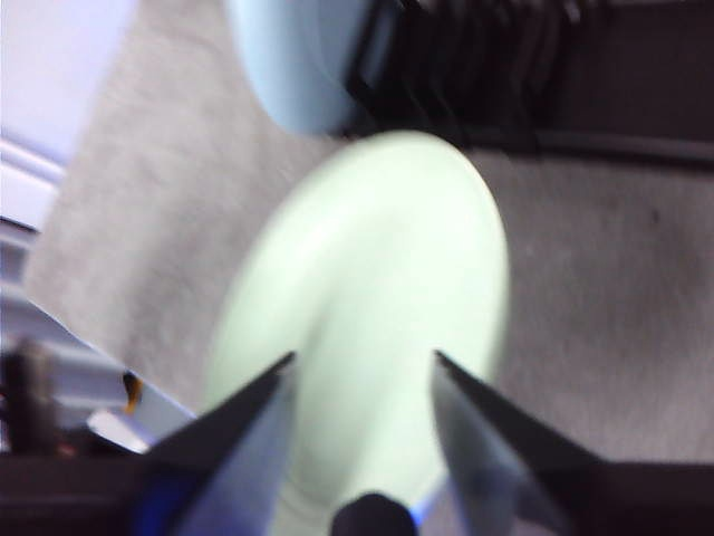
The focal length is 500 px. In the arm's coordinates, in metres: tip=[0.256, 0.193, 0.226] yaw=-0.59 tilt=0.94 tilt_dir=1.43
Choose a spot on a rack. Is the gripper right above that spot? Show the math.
Rack: pixel (524, 67)
Spot straight below the gripper: (546, 445)
Offset right in the picture ≈ 0.036 m, ignoring height (the point only appears left of the landing spot because of the viewpoint)
Offset up in the picture ≈ 0.199 m
Picture right, in the arm's axes = (cos(yaw), sin(yaw)) = (cos(-0.59), sin(-0.59)) = (0.831, -0.556)
Picture up, in the arm's axes = (-sin(yaw), cos(yaw)) = (0.556, 0.831)
Move = offset right × picture right + offset up × picture up = 0.036 × (0.831, -0.556) + 0.199 × (0.556, 0.831) = (0.141, 0.145) m
Target = tip + move = (0.256, 0.193) + (0.141, 0.145) = (0.397, 0.338) m
Distance to move = √(0.141² + 0.145²) = 0.202 m
Lined up (within 0.02 m)? 0.202 ≥ 0.02, so no
